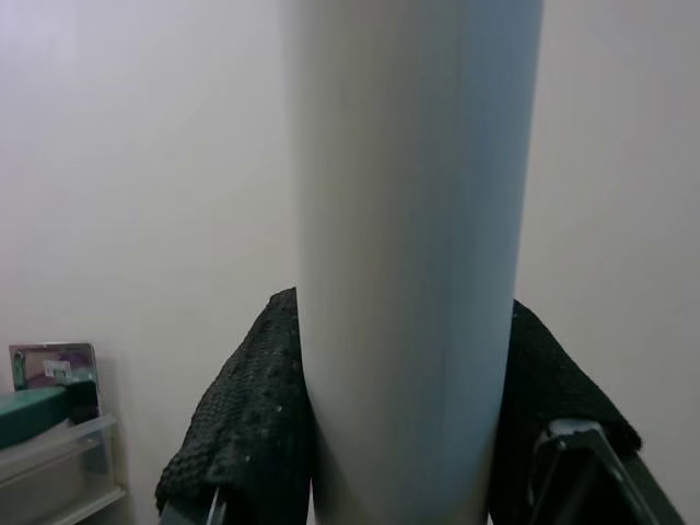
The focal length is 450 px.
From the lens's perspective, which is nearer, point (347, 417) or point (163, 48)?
point (347, 417)

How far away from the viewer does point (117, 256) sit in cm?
80.0

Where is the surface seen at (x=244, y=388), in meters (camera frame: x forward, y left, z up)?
(0.061, 0.015, -0.018)

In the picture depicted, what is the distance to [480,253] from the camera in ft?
0.187

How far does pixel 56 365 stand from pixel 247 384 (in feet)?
3.286

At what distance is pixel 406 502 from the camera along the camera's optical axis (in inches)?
2.45

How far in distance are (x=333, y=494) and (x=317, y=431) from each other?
0.036ft

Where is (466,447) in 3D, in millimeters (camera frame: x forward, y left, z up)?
(62, -16, -26)

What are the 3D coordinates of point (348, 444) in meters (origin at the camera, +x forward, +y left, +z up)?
(0.062, 0.001, -0.026)

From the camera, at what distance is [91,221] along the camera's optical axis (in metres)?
0.807

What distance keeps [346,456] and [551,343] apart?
0.036 m

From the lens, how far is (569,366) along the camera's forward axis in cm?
6.5

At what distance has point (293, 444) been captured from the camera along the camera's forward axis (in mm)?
57

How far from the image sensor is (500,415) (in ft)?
0.215

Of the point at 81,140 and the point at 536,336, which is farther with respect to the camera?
the point at 81,140

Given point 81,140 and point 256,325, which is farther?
point 81,140

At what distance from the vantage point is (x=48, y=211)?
2.710 feet

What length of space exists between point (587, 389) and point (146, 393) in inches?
35.38

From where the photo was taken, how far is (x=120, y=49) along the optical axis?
77.4cm

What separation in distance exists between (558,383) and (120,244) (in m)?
0.862
